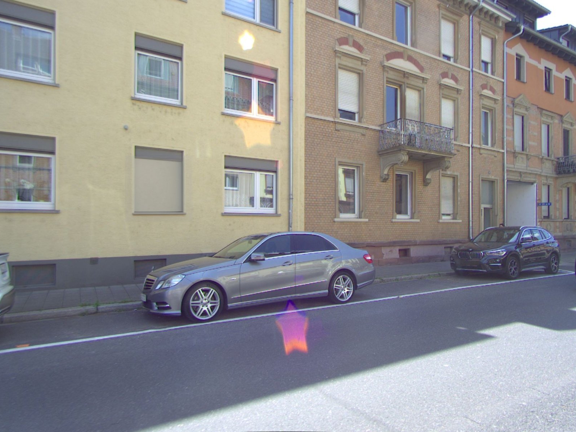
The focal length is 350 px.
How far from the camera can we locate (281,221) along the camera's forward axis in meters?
11.1

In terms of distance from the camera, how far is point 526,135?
1868 cm

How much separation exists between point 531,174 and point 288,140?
15062 millimetres

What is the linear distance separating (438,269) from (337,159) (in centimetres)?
491

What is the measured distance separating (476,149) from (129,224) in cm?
1492

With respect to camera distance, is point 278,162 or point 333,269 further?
point 278,162

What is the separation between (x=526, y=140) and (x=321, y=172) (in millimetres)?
13629

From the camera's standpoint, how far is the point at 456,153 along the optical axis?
1574 centimetres

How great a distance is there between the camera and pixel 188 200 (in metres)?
9.61

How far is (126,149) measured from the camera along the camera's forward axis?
8.80m

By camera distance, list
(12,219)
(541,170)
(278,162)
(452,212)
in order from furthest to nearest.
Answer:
(541,170) > (452,212) > (278,162) > (12,219)

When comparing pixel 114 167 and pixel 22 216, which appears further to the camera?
pixel 114 167

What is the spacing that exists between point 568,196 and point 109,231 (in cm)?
2470

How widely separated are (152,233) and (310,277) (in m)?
4.60

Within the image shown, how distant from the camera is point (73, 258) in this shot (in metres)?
8.23

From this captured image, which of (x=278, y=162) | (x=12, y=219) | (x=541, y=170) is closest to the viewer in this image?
(x=12, y=219)

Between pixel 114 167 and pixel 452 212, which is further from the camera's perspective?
pixel 452 212

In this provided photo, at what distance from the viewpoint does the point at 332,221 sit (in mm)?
12144

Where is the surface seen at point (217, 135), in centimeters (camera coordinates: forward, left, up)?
(1001, 199, 218)

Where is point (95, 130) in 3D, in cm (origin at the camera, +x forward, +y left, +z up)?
(847, 459, 196)

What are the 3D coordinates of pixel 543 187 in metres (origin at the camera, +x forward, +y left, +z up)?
(19.91, -14.33, 1.52)

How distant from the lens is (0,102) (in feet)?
24.9

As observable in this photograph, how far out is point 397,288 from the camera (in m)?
8.76
